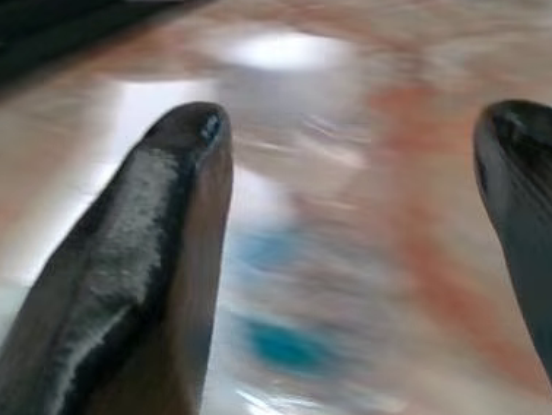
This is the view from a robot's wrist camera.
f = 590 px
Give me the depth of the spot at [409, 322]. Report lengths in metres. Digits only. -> 0.254
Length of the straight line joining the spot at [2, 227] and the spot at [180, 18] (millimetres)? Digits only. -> 508
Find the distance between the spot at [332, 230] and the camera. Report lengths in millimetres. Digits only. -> 320
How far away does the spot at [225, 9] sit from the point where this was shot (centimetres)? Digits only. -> 81.9
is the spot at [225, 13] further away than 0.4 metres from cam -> Yes.
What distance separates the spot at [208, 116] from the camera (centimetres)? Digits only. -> 8.8
